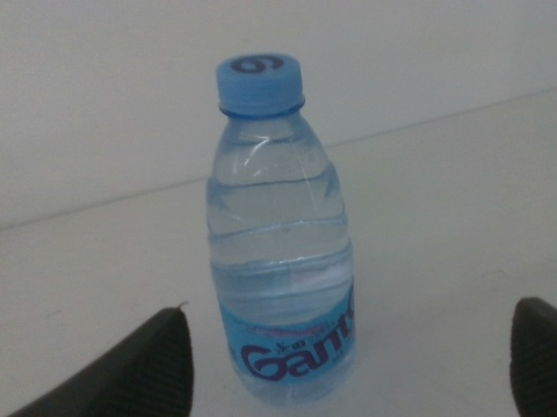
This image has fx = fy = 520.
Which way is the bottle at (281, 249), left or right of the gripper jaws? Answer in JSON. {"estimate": "left"}
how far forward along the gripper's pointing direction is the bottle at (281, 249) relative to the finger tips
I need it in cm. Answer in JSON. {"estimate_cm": 8.9}
